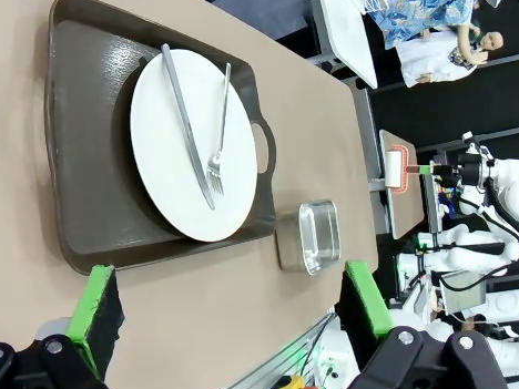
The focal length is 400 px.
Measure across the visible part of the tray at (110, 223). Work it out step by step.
Physical size ≈ 28.1 cm
Edges: (145, 20), (175, 256)
Size in the image = √((175 - 145)² + (256 - 20)²) = 238 px
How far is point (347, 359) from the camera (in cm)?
101.2
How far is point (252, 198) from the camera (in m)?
0.593
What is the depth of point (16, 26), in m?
0.346
